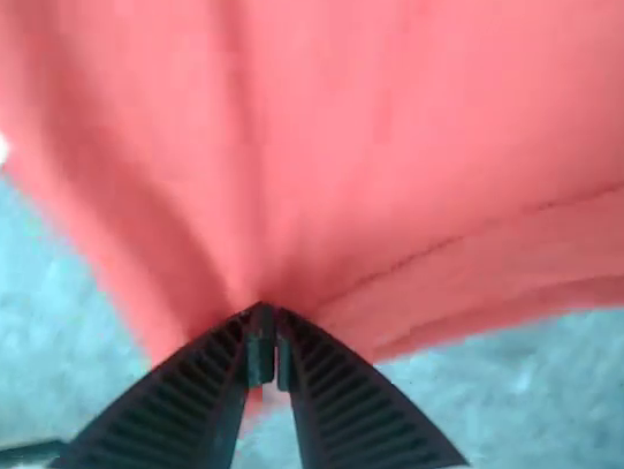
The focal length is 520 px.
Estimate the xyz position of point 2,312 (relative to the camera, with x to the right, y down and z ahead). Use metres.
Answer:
(-0.097, 0.025, 0.163)

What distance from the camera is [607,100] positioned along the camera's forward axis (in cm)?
11.9

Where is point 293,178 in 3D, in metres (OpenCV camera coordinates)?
(-0.005, -0.015, 0.136)

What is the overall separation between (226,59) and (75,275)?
79 mm

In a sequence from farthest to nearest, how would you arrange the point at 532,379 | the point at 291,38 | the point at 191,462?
the point at 532,379 → the point at 291,38 → the point at 191,462

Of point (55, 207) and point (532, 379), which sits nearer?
point (55, 207)

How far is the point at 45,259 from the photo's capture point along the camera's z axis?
5.97 inches

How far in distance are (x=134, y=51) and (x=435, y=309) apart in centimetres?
10.4

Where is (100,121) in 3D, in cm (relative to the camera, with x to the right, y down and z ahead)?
(-5.4, -2.9, 13.3)

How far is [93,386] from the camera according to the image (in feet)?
0.579

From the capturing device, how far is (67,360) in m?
0.171

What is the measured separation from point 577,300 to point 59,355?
160mm

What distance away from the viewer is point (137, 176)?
13.7 centimetres

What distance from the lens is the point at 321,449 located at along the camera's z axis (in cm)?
8.5

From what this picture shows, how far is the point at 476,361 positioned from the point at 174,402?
101 millimetres

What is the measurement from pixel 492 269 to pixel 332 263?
4.4 cm

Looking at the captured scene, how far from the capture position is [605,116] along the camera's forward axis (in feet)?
0.398

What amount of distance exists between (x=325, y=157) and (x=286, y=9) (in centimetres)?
3.6

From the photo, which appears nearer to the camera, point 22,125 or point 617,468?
point 22,125

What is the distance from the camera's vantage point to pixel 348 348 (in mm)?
114

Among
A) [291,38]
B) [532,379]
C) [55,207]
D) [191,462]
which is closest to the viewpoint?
[191,462]

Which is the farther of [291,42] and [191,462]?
[291,42]

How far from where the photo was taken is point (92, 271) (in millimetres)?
153
